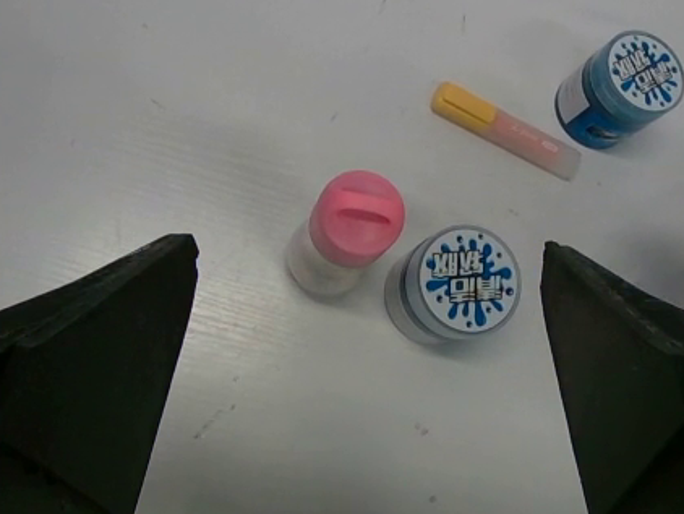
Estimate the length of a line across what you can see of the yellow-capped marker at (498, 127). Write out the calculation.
Physical span ≈ 12.1 cm
Endpoints: (433, 92), (576, 170)
Span in the image = √((576 − 433)² + (170 − 92)²) = 163 px
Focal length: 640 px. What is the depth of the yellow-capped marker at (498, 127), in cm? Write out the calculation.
Depth = focal length × physical span / span in the image = 640 × 12.1 / 163 = 47.5 cm
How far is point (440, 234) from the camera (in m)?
0.36
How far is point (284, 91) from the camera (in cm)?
43.6
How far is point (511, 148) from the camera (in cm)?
46.2
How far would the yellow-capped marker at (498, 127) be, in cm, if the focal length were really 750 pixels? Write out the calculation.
Depth = focal length × physical span / span in the image = 750 × 12.1 / 163 = 55.7 cm
